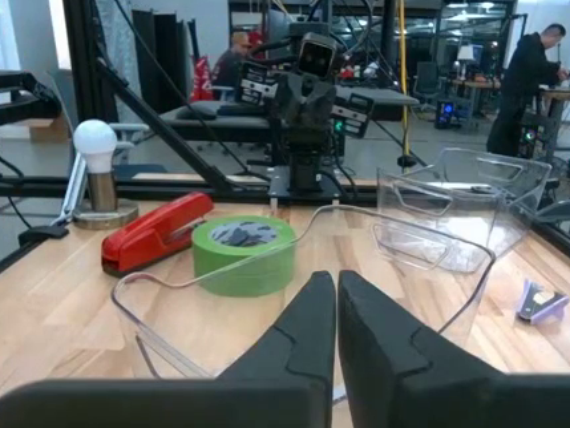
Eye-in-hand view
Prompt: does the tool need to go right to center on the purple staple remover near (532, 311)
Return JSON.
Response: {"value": true}

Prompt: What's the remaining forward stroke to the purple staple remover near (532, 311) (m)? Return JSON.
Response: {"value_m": 0.280}

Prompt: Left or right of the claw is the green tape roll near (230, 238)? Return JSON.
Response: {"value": "left"}

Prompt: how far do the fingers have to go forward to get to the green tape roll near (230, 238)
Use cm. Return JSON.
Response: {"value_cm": 36.6}

